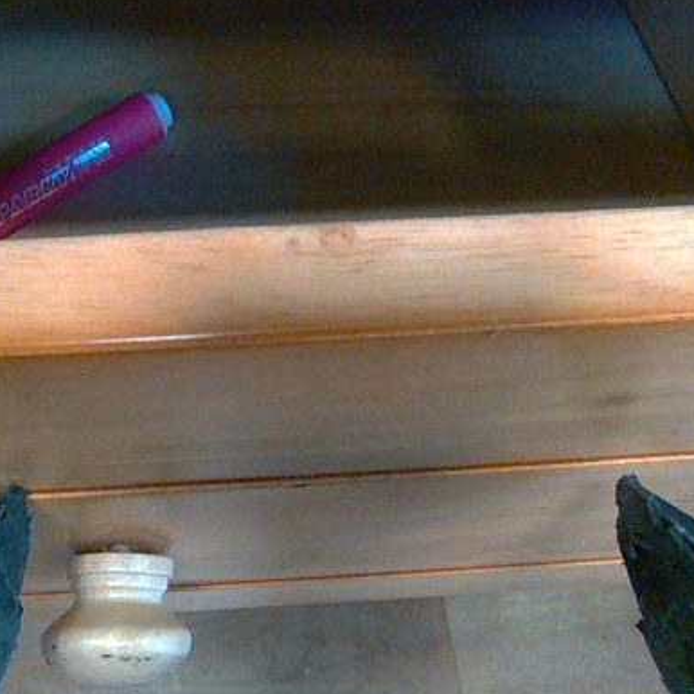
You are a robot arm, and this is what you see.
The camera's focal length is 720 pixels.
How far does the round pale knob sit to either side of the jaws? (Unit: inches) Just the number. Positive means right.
-1.1

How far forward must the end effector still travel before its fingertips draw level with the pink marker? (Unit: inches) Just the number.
4.9

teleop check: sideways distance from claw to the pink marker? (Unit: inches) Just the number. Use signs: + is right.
-2.7

